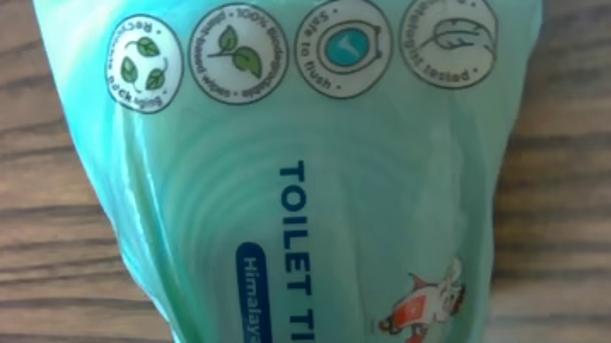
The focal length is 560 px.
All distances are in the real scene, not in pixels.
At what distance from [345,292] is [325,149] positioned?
2.2 centimetres

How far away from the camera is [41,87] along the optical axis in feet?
0.372

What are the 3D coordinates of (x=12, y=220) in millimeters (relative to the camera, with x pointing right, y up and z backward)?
(-63, -11, -122)

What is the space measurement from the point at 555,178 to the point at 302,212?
2.01 inches

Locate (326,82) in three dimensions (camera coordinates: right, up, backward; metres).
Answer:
(0.003, 0.013, -0.083)

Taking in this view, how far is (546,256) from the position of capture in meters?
0.105

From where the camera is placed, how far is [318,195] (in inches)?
3.25

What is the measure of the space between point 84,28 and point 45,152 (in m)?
0.036

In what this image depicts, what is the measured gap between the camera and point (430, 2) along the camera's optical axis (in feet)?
0.270

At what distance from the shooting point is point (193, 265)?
90mm

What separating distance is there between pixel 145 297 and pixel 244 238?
0.048 metres

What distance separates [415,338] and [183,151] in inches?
1.84

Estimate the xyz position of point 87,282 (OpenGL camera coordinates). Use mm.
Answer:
(-48, -25, -123)

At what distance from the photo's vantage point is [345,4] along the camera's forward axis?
0.273 feet

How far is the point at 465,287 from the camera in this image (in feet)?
0.290

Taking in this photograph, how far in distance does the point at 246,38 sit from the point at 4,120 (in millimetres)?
63

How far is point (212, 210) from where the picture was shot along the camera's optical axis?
87 millimetres

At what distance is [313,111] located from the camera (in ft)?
0.272
